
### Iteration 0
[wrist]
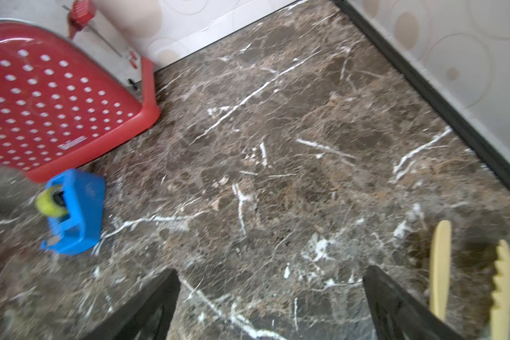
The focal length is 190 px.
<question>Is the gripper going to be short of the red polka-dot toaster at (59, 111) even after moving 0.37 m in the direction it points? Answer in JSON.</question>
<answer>{"estimate": false}</answer>

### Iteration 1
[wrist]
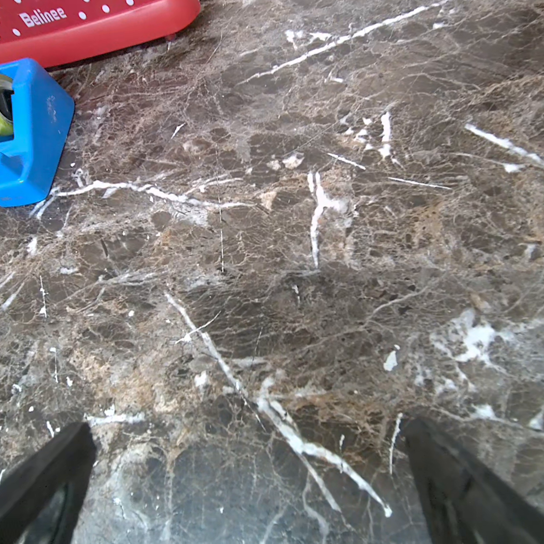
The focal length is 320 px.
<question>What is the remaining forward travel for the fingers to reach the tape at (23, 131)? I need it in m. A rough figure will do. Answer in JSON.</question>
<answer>{"estimate_m": 0.22}</answer>

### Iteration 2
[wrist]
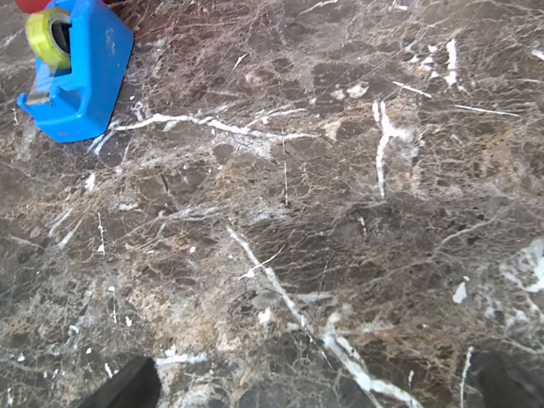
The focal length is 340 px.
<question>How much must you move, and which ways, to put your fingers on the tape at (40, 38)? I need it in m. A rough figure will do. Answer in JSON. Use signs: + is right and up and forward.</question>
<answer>{"right_m": -0.23, "up_m": 0.06, "forward_m": 0.23}</answer>

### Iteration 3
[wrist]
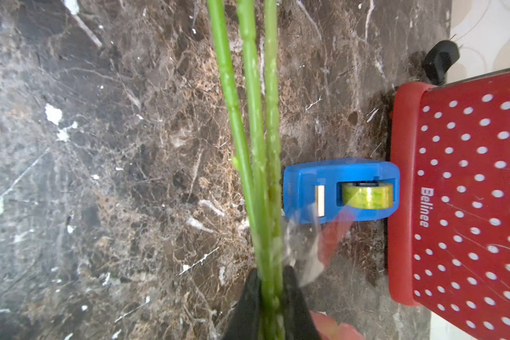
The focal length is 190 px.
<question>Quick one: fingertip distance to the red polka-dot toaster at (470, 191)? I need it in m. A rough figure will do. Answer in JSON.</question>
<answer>{"estimate_m": 0.21}</answer>

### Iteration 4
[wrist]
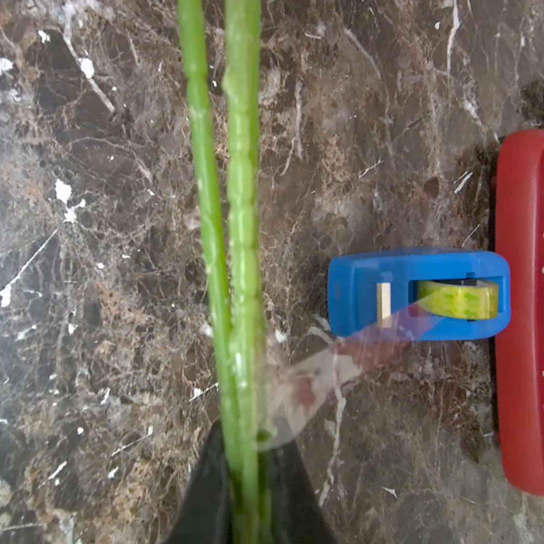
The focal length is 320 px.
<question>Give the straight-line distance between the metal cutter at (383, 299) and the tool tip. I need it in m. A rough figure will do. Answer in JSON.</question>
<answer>{"estimate_m": 0.12}</answer>
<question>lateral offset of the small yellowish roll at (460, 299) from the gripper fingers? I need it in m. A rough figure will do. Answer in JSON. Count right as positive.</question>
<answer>{"right_m": 0.12}</answer>
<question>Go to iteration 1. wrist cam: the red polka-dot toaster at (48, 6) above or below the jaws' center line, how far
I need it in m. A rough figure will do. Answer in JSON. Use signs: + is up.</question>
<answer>{"up_m": 0.14}</answer>
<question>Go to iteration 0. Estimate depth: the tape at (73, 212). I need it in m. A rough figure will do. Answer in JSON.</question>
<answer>{"estimate_m": 0.28}</answer>
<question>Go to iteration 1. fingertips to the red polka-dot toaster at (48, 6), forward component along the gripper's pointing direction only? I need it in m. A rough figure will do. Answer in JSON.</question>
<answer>{"estimate_m": 0.29}</answer>
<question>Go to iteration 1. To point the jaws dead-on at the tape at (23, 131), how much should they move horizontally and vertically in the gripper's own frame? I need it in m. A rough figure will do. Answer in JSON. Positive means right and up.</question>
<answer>{"right_m": -0.19, "up_m": 0.05}</answer>
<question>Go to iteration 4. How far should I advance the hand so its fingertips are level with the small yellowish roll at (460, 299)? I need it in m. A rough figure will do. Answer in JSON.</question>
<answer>{"estimate_m": 0.10}</answer>
